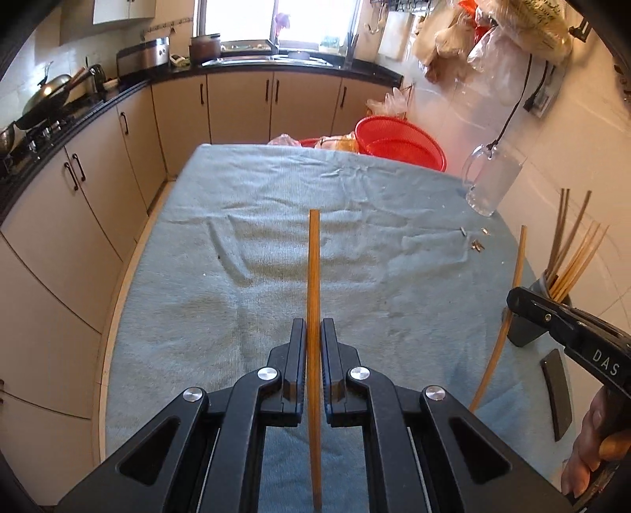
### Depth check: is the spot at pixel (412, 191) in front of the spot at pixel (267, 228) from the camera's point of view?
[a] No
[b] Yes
[a]

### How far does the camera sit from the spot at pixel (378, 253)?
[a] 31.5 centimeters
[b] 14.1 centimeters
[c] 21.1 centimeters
[a]

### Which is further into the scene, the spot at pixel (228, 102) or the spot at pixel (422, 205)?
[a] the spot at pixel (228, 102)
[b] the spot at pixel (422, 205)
[a]

